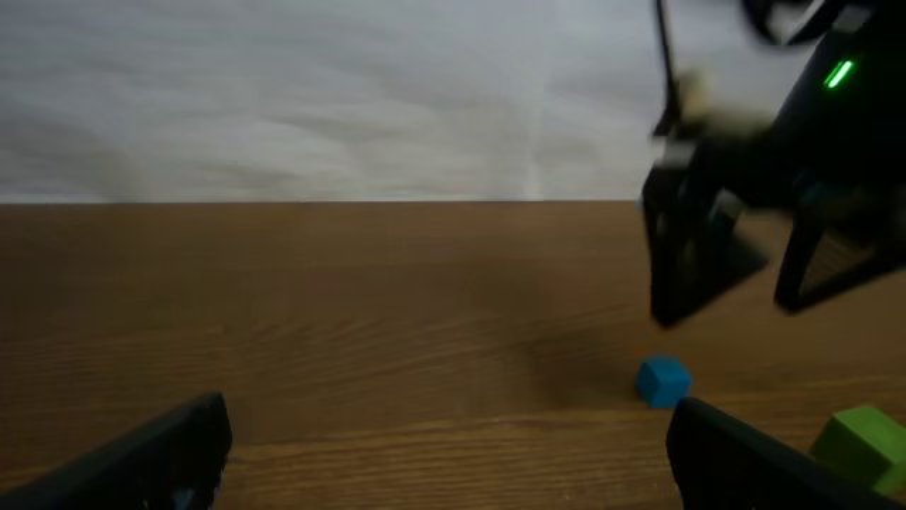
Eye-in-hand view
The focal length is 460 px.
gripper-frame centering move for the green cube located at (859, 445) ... 19.2 centimeters to the right and 10.2 centimeters down
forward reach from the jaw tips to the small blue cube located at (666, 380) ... 19.4 centimeters
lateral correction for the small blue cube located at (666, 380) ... 14.9 centimeters to the right
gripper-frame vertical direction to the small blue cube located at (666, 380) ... down
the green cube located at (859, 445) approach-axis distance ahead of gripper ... 9.5 centimeters
